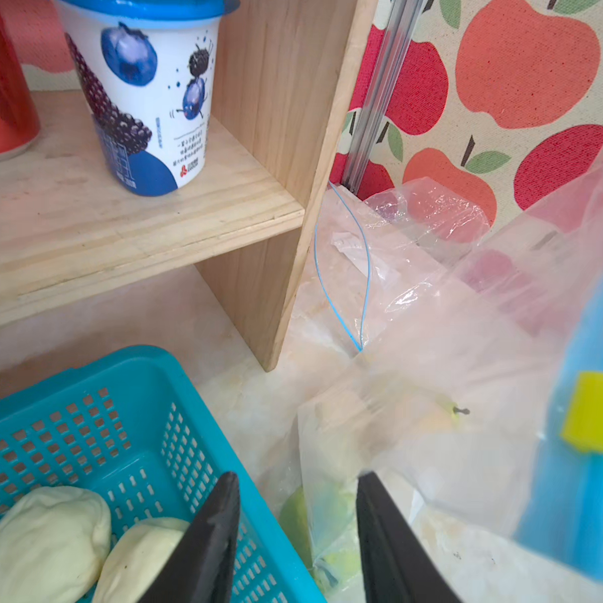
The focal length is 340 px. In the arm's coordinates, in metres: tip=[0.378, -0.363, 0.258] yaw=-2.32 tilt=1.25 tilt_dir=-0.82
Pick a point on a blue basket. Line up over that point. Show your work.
Blue basket: pixel (113, 428)
Going straight down, the gripper lands at: (245, 576)
Gap right in the image ≈ -0.117 m
Gap up in the image ≈ 0.089 m
Image right, in the arm's axes = (cos(yaw), sin(yaw)) = (cos(-2.32), sin(-2.32)) = (-0.681, -0.732)
Image up, in the arm's axes = (-sin(yaw), cos(yaw)) = (0.732, -0.681)
Move = gap right × image right + gap up × image up = -0.117 × (-0.681, -0.732) + 0.089 × (0.732, -0.681) = (0.145, 0.025) m
New position = tip + move = (0.378, -0.363) + (0.145, 0.025) = (0.523, -0.338) m
Distance to move = √(0.145² + 0.025²) = 0.147 m
Lined up already (within 0.02 m)? 0.147 ≥ 0.02, so no
